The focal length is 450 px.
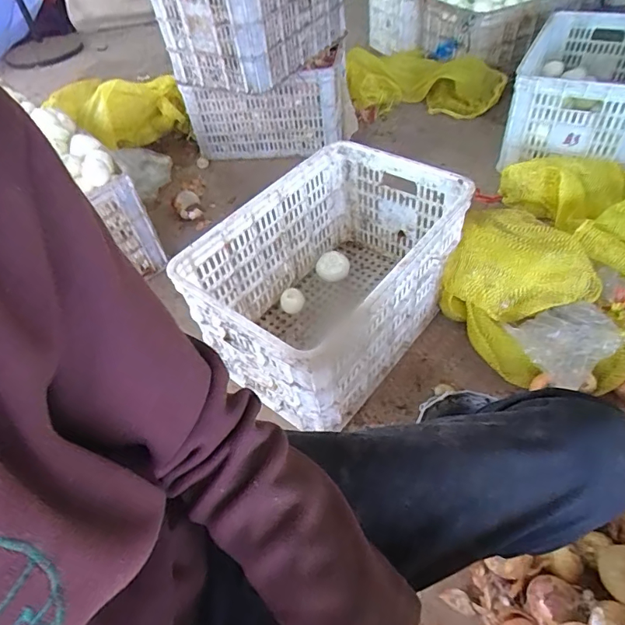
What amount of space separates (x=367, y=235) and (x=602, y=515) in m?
0.852

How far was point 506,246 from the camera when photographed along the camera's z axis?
2.831ft

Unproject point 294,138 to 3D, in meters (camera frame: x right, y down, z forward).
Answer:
(-0.058, -0.553, 1.429)

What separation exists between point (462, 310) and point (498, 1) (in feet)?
3.190

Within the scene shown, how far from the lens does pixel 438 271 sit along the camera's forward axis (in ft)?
2.898

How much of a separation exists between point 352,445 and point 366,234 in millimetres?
805

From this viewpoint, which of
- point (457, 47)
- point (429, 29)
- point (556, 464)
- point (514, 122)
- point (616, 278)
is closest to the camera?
point (556, 464)

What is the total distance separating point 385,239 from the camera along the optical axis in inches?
42.40

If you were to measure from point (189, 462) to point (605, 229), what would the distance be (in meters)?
0.909

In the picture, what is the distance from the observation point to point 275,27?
119.6 centimetres

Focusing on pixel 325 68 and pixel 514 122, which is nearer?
pixel 514 122

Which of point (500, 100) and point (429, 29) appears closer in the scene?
point (500, 100)

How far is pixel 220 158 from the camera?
60.01 inches

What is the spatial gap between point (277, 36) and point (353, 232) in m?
0.583

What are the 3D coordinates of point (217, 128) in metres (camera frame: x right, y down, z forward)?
(-0.310, -0.598, 1.459)

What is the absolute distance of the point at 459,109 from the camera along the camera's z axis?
1.436m

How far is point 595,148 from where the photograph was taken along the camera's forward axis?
1.070 metres

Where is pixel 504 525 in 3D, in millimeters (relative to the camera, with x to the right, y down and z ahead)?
(141, 156, 328)

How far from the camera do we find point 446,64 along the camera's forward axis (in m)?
1.376

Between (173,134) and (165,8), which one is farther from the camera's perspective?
(173,134)

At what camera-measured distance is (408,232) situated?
100.8 cm

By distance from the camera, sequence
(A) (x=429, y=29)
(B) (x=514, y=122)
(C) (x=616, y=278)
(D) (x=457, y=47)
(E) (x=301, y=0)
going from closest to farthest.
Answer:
(C) (x=616, y=278)
(B) (x=514, y=122)
(E) (x=301, y=0)
(D) (x=457, y=47)
(A) (x=429, y=29)

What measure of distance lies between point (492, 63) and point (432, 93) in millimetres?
187
